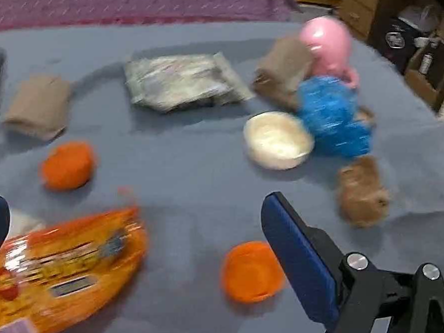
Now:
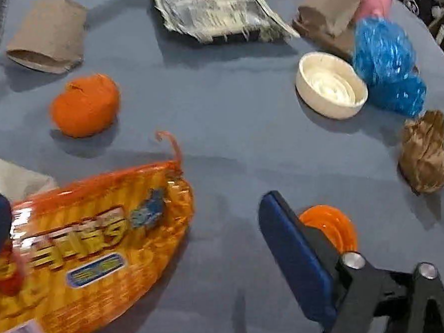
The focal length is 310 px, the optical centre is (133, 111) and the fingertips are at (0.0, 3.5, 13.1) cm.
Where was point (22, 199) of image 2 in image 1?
[20, 235]
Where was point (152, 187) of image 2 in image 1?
[114, 228]
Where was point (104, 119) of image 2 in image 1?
[83, 176]
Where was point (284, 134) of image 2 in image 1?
[229, 186]
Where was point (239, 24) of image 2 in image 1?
[198, 92]
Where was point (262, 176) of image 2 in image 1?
[206, 220]
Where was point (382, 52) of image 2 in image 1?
[323, 109]
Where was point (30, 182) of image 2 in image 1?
[25, 223]
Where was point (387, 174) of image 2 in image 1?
[325, 213]
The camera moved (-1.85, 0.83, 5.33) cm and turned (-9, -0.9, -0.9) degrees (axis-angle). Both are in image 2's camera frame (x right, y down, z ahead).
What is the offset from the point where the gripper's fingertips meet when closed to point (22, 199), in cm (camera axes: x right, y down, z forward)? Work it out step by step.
In image 1: (20, 235)
Lens distortion: too large to triangulate
Depth by eye ~ 14.0 cm
Right of the camera ~ -5.4 cm
Down from the camera ~ 4.3 cm
Offset = (right, down, depth) - fingertips = (-5.4, 4.3, 14.0) - (0.0, 3.5, 13.1) = (-5.4, 0.8, 0.9) cm
Would the fingertips close on that exact spot? no
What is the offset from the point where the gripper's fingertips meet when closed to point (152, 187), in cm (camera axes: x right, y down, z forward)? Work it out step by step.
In image 1: (114, 228)
Lens distortion: small
Without the rotation = (114, 228) rotated by (9, 0.9, 0.9) degrees = (118, 175)
Shift in x = 118 - 152 = -34 px
Pixels from centre = 118 - 133 = -15 px
Depth = (focal length * move right - pixels from centre * move ahead) / shift = (310 * (-1.85) - (-15) * 5.33) / (-34) = (-573.5 - (-79.95)) / (-34) = -493.55 / (-34) = 14.5 cm
Right of the camera = (x - centre x) * depth / focal length = (152 - 133) * 14.5 / 310 = 0.9 cm
Down from the camera = (y - centre y) * depth / focal length = (187 - 111) * 14.5 / 310 = 3.6 cm
Offset = (right, down, depth) - fingertips = (0.9, 3.6, 14.5) - (0.0, 3.5, 13.1) = (0.9, 0.1, 1.4) cm
Would the fingertips close on that exact spot? maybe
